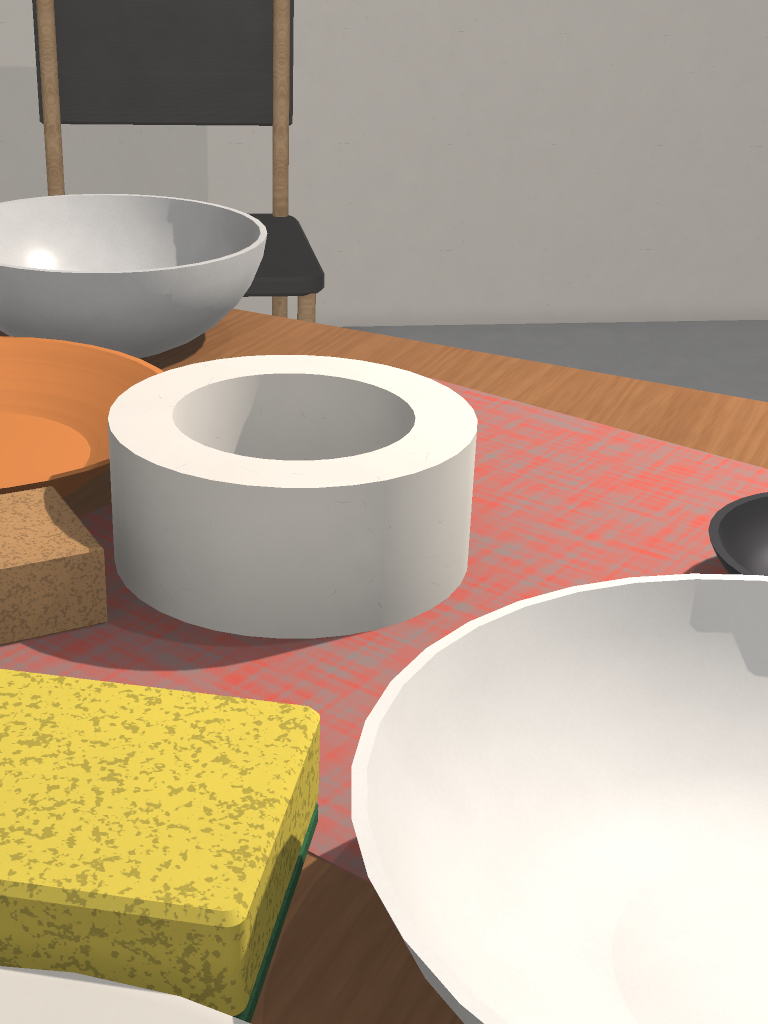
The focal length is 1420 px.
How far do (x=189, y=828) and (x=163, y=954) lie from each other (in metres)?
0.026

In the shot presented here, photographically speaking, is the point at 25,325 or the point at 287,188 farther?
the point at 287,188

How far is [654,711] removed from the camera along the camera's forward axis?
1.133 feet

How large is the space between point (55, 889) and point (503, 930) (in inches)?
3.52

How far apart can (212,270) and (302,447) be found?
139mm

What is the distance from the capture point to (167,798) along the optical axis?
0.290 meters

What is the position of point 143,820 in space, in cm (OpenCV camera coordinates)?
(-4.8, 6.1, 28.3)

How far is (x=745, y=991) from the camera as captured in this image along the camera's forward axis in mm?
284

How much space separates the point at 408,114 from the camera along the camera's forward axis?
3.246 m

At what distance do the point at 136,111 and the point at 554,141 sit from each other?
1.277 meters

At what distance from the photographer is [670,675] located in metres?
0.349

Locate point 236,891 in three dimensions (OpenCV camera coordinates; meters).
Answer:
(-0.027, 0.071, 0.265)

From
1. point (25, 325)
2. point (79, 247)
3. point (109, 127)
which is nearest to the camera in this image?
point (25, 325)

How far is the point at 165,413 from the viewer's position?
44.1cm

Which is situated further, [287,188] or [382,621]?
[287,188]

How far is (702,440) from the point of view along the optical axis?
57.0cm

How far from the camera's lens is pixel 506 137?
130.20 inches

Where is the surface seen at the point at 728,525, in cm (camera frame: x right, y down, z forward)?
(11.1, 0.4, 45.6)

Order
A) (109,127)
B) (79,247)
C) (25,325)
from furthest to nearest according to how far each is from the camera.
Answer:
(109,127) > (79,247) > (25,325)

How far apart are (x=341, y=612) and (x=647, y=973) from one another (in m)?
0.155

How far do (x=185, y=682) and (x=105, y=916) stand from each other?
0.428 ft

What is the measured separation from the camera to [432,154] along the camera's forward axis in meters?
3.294

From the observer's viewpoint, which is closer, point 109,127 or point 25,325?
point 25,325
